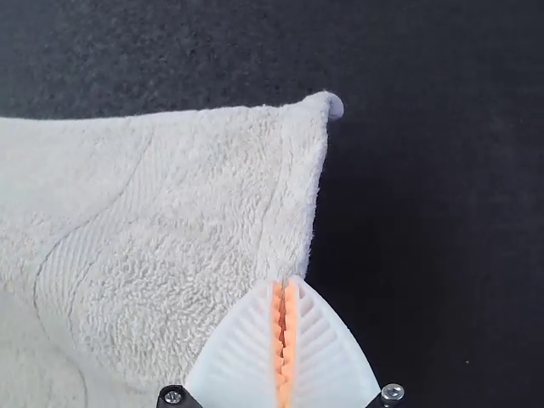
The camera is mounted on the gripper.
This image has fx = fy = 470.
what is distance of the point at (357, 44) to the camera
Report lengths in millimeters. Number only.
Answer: 193
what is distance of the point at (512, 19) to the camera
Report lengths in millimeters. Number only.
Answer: 179
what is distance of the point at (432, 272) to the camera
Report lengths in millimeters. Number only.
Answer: 158
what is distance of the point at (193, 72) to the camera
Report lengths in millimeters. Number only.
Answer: 212
